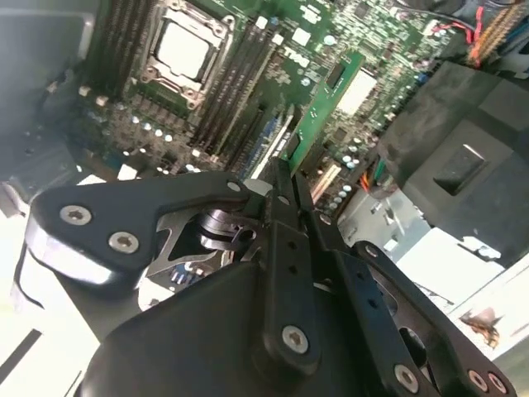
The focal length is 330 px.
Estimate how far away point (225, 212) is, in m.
0.113
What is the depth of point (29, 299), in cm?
8.0
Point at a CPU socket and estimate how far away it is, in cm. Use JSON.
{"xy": [190, 47], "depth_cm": 32.1}
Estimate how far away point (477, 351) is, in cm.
9.2
